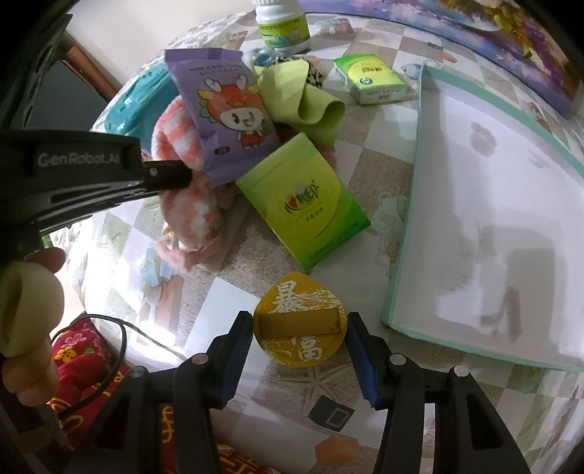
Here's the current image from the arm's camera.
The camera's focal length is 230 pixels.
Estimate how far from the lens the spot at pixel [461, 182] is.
130 mm.
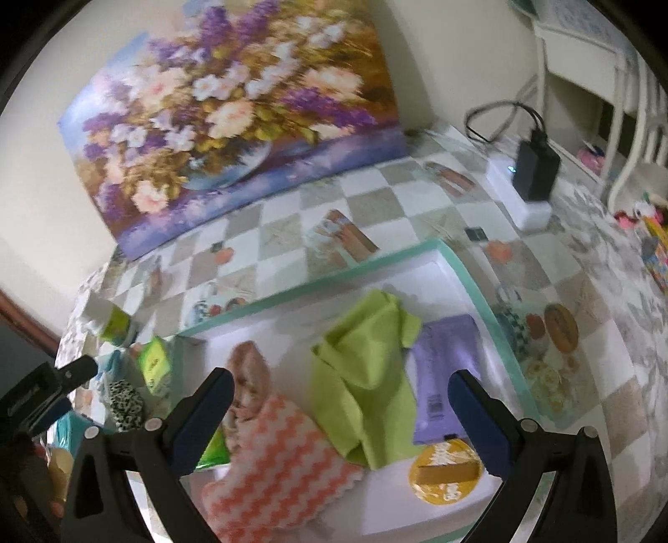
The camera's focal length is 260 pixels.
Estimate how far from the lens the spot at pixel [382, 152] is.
353 mm.
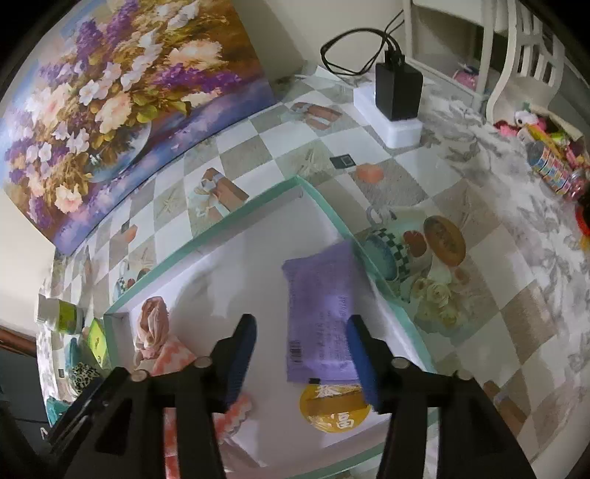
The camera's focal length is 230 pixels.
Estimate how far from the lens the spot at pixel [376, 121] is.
234 mm.
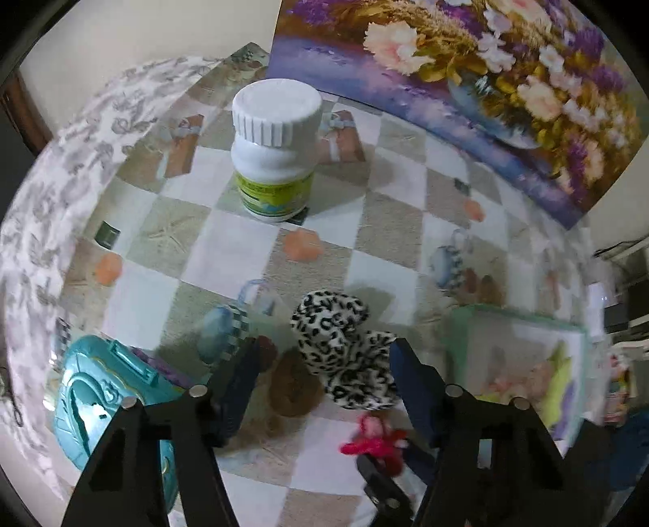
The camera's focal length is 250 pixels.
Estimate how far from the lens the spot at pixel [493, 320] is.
205 mm.
